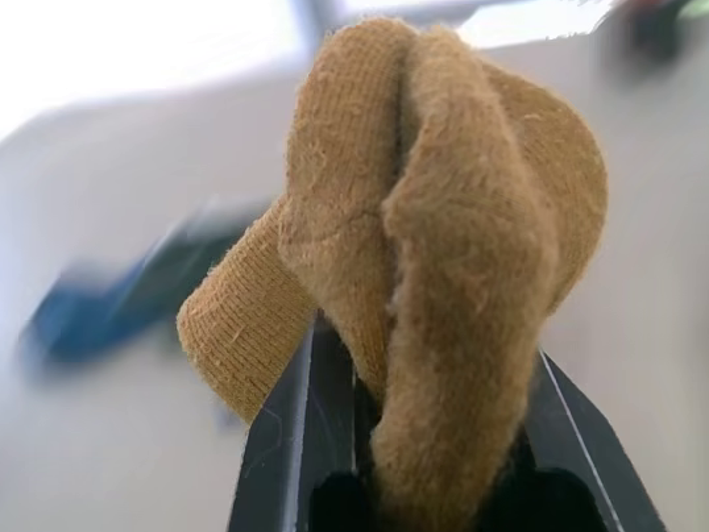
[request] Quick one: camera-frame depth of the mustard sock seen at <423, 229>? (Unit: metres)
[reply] Estimated at 0.058 metres.
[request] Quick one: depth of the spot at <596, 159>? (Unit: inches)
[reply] Around 3.4 inches.
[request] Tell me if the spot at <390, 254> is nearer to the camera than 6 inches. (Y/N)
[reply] Y
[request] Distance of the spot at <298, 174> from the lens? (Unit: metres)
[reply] Roughly 0.076 metres from the viewpoint.
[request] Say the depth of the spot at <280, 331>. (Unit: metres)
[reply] 0.096 metres from the camera.
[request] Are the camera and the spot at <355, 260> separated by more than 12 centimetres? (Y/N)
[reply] N
